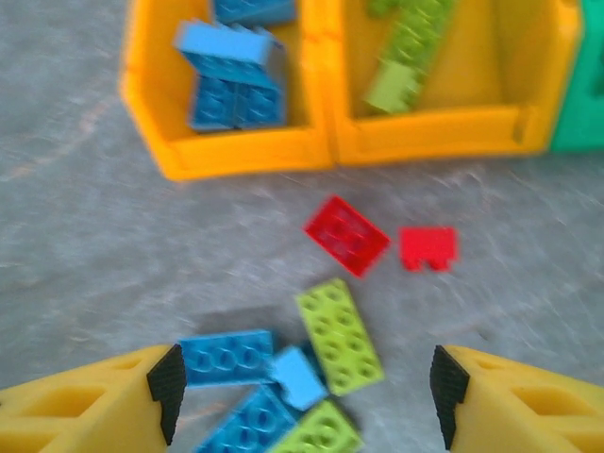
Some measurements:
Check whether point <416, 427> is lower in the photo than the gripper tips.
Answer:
yes
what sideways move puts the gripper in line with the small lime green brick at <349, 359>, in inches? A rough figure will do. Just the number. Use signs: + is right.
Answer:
1
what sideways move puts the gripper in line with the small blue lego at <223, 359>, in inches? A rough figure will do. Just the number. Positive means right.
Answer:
-2
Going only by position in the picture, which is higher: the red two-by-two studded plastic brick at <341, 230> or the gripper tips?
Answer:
the red two-by-two studded plastic brick at <341, 230>
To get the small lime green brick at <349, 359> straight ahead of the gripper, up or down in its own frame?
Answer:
down
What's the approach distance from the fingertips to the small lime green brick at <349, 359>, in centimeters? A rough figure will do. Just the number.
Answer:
9
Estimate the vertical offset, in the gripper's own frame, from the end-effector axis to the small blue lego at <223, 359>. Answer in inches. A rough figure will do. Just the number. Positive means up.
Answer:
-4
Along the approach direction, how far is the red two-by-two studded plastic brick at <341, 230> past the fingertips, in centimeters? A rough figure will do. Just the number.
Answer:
14
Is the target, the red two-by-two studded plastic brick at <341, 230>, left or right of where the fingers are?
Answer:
right
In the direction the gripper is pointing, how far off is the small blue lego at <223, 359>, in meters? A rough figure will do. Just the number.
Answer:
0.11
